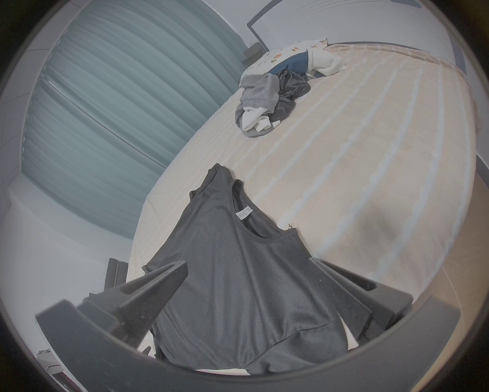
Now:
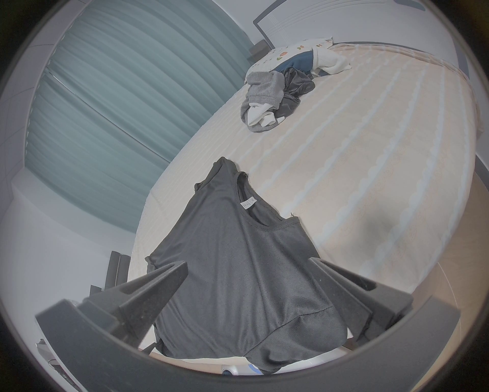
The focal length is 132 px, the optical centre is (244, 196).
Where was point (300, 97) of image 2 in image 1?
[296, 100]
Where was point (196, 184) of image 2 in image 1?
[191, 192]
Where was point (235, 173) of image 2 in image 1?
[230, 181]
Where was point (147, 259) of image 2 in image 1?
[143, 268]
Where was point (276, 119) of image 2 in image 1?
[272, 123]
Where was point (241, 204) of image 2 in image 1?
[237, 214]
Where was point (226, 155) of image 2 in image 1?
[221, 161]
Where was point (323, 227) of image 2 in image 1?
[322, 239]
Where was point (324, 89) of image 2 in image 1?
[320, 91]
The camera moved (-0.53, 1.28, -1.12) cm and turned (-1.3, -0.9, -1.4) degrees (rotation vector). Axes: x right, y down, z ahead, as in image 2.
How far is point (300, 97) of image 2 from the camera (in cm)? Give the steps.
In image 1: (296, 100)
Lens distortion: too large to triangulate
Depth ≈ 36.6 cm
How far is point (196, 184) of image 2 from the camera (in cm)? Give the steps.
In image 1: (191, 192)
Lens distortion: small
With the camera's turn undone = (191, 192) rotated by (1.3, 0.9, 1.4) degrees = (193, 188)
Parallax in y = 188 - 184 = 4 px, too small to triangulate
Depth ≈ 46.2 cm
